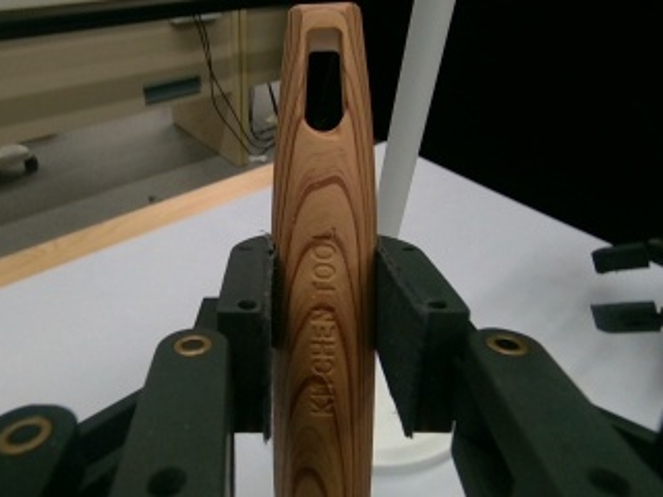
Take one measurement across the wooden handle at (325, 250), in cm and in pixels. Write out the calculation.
Real size ≈ 2.1 cm
Edges: (276, 250), (373, 250)
Size in pixels = 373 - 276 = 97 px
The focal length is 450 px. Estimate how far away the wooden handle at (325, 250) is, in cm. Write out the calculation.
Distance = focal length · real size / size in pixels = 450 · 2.1 / 97 = 9.7 cm
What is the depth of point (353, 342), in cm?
9.4
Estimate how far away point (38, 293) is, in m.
0.425
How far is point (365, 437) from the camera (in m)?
0.098
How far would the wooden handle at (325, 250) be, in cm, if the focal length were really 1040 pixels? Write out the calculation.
Distance = focal length · real size / size in pixels = 1040 · 2.1 / 97 = 22.5 cm
